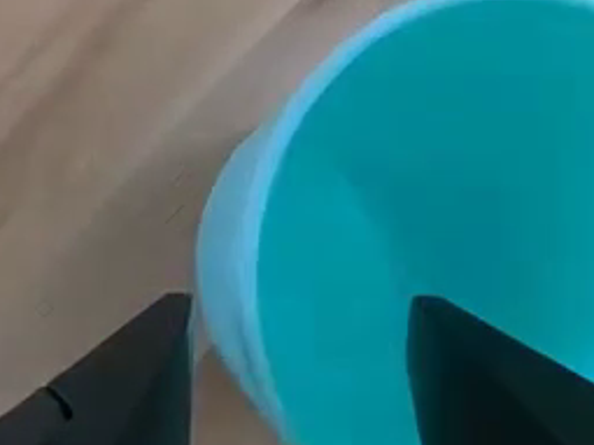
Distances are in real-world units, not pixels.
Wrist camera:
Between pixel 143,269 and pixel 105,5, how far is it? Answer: 7 centimetres
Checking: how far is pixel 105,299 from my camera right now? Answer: 18 centimetres
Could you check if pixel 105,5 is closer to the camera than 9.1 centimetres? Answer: No
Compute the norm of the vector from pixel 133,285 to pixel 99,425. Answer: 12 centimetres
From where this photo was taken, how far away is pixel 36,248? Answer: 18 centimetres
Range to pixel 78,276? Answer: 18 centimetres
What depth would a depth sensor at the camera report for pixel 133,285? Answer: 18 centimetres
